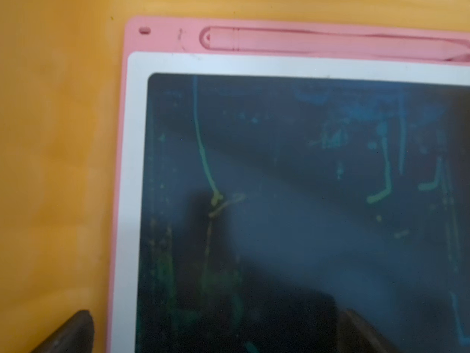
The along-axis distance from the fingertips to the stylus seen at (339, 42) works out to 6 cm.
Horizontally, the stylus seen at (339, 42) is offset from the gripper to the right.
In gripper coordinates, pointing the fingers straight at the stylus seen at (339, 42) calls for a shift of 5 cm right and 9 cm up.
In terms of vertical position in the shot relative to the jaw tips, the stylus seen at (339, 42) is further up.
